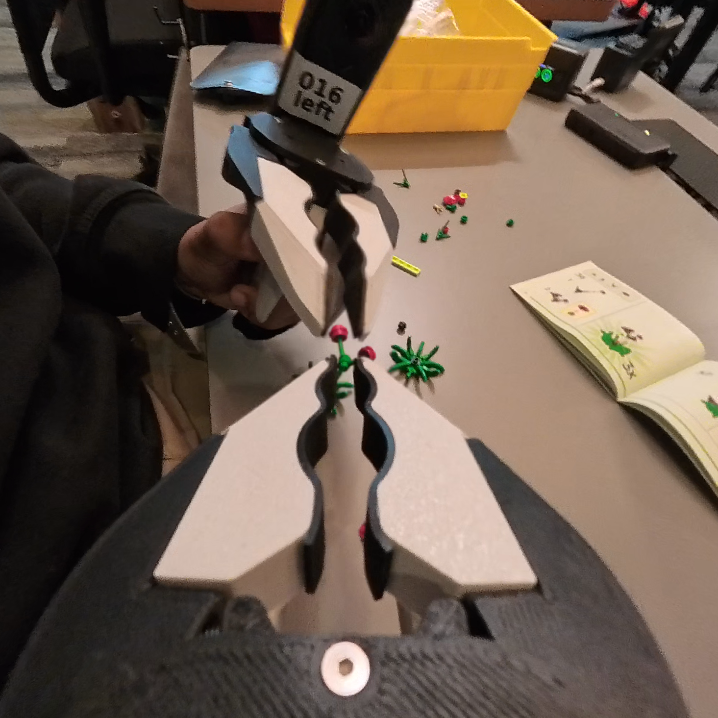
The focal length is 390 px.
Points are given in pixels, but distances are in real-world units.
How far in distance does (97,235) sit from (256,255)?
148 mm

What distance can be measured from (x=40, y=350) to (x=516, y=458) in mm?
302

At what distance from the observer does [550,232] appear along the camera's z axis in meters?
0.448

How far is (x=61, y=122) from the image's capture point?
5.878 ft

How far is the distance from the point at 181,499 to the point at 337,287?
0.458 feet

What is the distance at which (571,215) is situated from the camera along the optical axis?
18.54 inches

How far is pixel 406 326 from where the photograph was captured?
336 mm

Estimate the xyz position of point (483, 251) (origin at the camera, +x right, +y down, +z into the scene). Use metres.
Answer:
(0.125, -0.107, 0.416)

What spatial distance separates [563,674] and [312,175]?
0.726ft

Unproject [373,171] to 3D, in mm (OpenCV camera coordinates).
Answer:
(15, -217, 487)

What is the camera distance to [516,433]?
0.952ft

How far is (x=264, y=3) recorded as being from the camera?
65.5 cm

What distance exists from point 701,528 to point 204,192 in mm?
513

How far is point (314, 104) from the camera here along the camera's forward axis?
23.4cm

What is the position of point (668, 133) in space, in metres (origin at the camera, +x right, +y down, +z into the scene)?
(0.445, -0.321, 0.618)

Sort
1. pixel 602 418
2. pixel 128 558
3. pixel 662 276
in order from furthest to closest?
pixel 662 276 > pixel 602 418 > pixel 128 558

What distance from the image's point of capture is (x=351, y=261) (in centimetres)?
17.9

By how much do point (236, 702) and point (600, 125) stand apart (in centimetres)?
70.8

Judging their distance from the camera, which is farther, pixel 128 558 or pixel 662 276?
pixel 662 276

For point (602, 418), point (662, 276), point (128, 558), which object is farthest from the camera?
point (662, 276)

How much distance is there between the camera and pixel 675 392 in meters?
0.306
